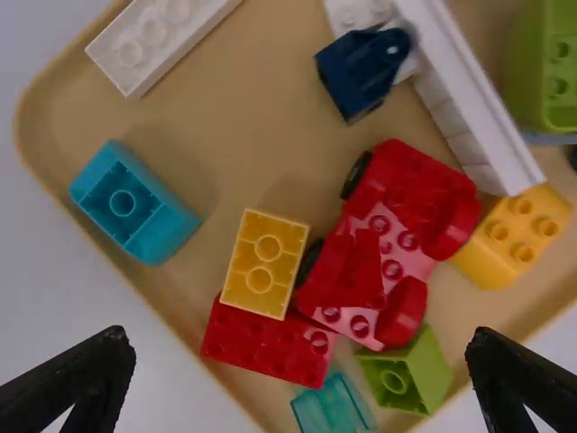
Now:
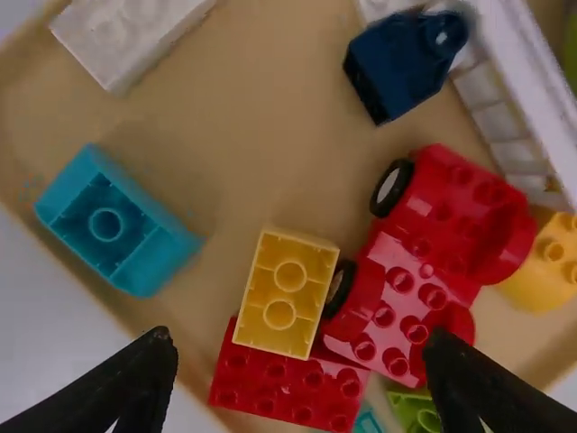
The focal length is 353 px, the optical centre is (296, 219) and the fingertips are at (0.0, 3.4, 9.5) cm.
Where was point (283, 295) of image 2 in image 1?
[262, 263]
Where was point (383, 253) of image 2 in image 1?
[348, 231]
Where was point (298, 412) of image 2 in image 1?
[274, 366]
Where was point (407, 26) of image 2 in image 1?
[361, 40]
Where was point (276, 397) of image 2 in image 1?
[256, 351]
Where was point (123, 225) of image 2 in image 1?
[135, 204]
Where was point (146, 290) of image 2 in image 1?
[153, 258]
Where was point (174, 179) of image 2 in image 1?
[179, 169]
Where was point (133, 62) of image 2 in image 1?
[148, 75]
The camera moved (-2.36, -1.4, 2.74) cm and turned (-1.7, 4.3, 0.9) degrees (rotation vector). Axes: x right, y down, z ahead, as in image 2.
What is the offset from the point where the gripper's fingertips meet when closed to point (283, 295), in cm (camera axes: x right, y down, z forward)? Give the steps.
Match in image 1: (262, 263)
Lens distortion: small
With the camera's turn undone = (262, 263) rotated by (1.7, -4.3, -0.9) degrees = (236, 254)
Parallax in x = 236 - 283 = -47 px
Pixels from centre = 236 - 296 = -60 px
Depth = (focal length × move right - pixels from centre × move ahead) / parallax = (353 × (-2.36) - (-60) × 2.74) / (-47) = (-833.08 - (-164.4)) / (-47) = -668.68 / (-47) = 14.2 cm
Right of the camera = (x - centre x) × depth / focal length = (283 - 296) × 14.2 / 353 = -0.5 cm
Down from the camera = (y - centre y) × depth / focal length = (295 - 219) × 14.2 / 353 = 3.1 cm
From the fingertips = (right, down, depth) - fingertips = (-0.5, 3.1, 14.2) - (0.0, 3.4, 9.5) = (-0.5, -0.3, 4.7) cm
Would the fingertips close on that exact spot? no
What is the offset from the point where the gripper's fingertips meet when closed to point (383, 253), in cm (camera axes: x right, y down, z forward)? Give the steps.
Match in image 1: (348, 231)
Lens distortion: small
With the camera's turn undone = (348, 231) rotated by (1.7, -4.3, -0.9) degrees = (321, 220)
Parallax in x = 321 - 383 = -62 px
Pixels from centre = 321 - 296 = 25 px
Depth = (focal length × move right - pixels from centre × move ahead) / parallax = (353 × (-2.36) - 25 × 2.74) / (-62) = (-833.08 - 68.5) / (-62) = -901.58 / (-62) = 14.5 cm
Right of the camera = (x - centre x) × depth / focal length = (383 - 296) × 14.5 / 353 = 3.6 cm
Down from the camera = (y - centre y) × depth / focal length = (253 - 219) × 14.5 / 353 = 1.4 cm
From the fingertips = (right, down, depth) - fingertips = (3.6, 1.4, 14.5) - (0.0, 3.4, 9.5) = (3.6, -2.0, 5.0) cm
Would the fingertips close on that exact spot? no
